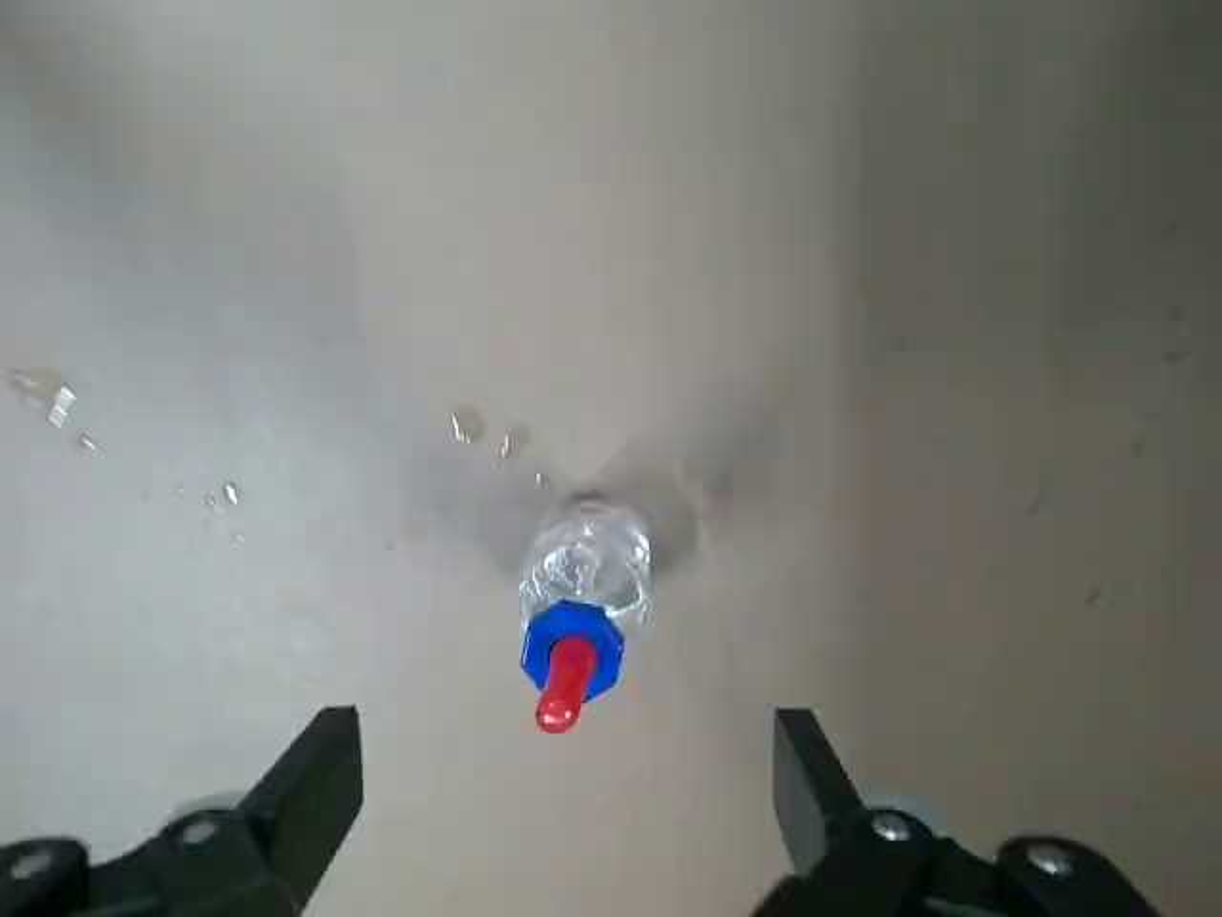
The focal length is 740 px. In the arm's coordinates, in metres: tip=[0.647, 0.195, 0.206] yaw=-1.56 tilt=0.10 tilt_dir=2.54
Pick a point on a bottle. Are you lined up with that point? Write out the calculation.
Bottle: at (583, 591)
Spot straight below the gripper: (621, 493)
Gap right in the image ≈ -0.009 m
Gap up in the image ≈ -0.016 m
Image right, in the arm's axes = (cos(yaw), sin(yaw)) = (cos(-1.56), sin(-1.56)) = (0.011, -1.000)
Image up, in the arm's axes = (-sin(yaw), cos(yaw)) = (1.000, 0.011)
Move = gap right × image right + gap up × image up = -0.009 × (0.011, -1.000) + (-0.016) × (1.000, 0.011) = (-0.016, 0.009) m
Target = tip + move = (0.647, 0.195) + (-0.016, 0.009) = (0.631, 0.204) m
Distance to move = √((-0.016)² + 0.009²) = 0.018 m
Lined up (within 0.02 m)? 0.018 < 0.02, so yes
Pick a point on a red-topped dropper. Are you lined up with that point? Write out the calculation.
Red-topped dropper: at (575, 658)
Spot straight below the gripper: (621, 493)
Gap right in the image ≈ -0.009 m
Gap up in the image ≈ -0.028 m
Image right, in the arm's axes = (cos(yaw), sin(yaw)) = (cos(-1.56), sin(-1.56)) = (0.011, -1.000)
Image up, in the arm's axes = (-sin(yaw), cos(yaw)) = (1.000, 0.011)
Move = gap right × image right + gap up × image up = -0.009 × (0.011, -1.000) + (-0.028) × (1.000, 0.011) = (-0.028, 0.009) m
Target = tip + move = (0.647, 0.195) + (-0.028, 0.009) = (0.619, 0.204) m
Distance to move = √((-0.028)² + 0.009²) = 0.029 m
Lined up (within 0.02 m)? 0.029 ≥ 0.02, so no
